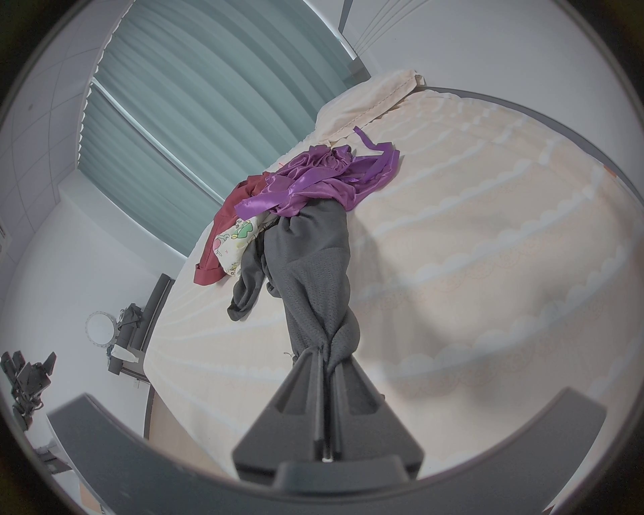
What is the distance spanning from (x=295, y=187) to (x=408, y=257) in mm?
210

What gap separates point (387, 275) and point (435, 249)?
5.5 centimetres

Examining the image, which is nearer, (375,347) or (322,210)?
(375,347)

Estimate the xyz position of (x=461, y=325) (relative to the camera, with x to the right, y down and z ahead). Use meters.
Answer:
(0.107, 0.052, 0.105)

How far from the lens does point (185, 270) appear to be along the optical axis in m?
1.131

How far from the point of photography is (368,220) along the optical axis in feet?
0.775

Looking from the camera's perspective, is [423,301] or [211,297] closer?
[423,301]

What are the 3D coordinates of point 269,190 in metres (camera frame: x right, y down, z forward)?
(-0.100, -0.128, 0.313)

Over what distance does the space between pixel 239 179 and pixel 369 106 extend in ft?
5.014

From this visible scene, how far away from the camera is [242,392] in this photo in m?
0.192

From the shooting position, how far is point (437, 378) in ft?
0.314

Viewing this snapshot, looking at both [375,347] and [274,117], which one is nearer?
[375,347]

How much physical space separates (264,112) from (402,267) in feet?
5.280

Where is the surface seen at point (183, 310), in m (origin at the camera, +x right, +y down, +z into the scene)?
(-0.581, 0.223, 0.599)

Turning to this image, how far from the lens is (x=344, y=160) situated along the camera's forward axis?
345 mm

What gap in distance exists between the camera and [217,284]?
0.473 m

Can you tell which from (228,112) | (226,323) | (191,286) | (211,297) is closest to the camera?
(226,323)

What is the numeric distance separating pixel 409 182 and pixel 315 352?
25.7cm

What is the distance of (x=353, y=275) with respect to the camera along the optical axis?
198 millimetres

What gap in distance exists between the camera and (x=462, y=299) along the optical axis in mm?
115

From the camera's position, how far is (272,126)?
3.959ft

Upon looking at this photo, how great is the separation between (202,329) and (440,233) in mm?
536

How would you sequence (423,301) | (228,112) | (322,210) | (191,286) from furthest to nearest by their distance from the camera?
(228,112) > (191,286) > (322,210) > (423,301)
